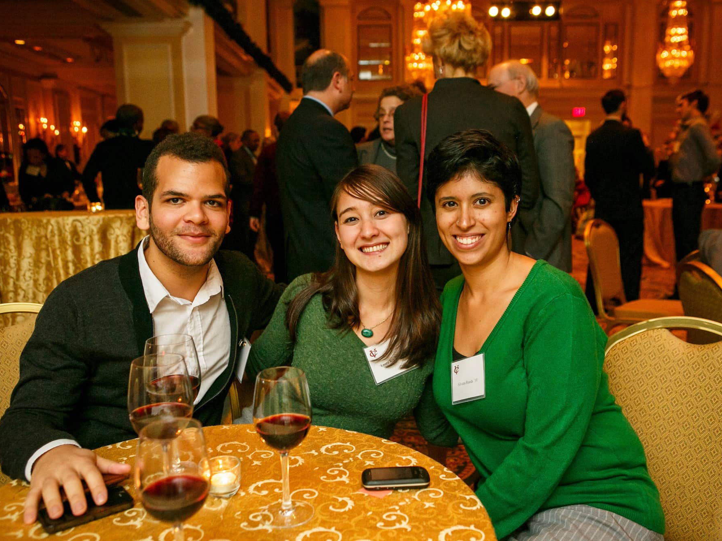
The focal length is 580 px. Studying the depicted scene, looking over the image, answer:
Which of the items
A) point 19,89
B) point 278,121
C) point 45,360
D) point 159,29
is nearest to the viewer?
point 45,360

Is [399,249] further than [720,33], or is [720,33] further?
[720,33]

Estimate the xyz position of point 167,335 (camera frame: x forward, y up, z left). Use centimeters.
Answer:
(120, -13, 39)

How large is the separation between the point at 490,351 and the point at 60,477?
941 millimetres

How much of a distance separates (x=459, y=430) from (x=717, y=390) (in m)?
0.63

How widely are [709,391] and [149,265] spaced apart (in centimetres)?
147

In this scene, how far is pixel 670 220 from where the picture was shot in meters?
6.81

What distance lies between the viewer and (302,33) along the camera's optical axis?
584 inches

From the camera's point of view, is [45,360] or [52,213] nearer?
[45,360]

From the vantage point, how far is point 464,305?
1.59 metres

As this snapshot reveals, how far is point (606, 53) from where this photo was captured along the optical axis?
14.2 m

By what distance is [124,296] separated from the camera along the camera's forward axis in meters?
1.52

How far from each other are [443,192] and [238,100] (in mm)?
10629

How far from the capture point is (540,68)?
1452 centimetres

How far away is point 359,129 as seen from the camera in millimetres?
5784

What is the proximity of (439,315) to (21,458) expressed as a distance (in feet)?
3.48

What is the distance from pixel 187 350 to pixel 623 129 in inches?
159

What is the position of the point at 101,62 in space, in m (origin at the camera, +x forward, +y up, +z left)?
(11.96, 4.20, 5.23)

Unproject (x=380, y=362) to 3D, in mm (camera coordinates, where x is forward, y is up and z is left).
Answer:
(1603, -253, -54)

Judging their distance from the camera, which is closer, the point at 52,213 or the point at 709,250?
the point at 709,250

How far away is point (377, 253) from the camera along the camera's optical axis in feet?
5.52

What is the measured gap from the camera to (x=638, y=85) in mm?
13804

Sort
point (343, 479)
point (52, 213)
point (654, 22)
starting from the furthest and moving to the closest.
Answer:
point (654, 22) > point (52, 213) > point (343, 479)
